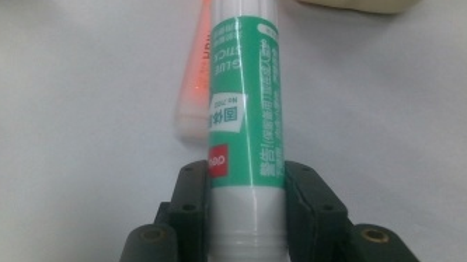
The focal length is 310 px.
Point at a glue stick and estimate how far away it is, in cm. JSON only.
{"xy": [247, 209], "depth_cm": 7.5}
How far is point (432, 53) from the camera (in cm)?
15.7
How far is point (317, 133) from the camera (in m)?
0.15
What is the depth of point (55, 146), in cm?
16.5
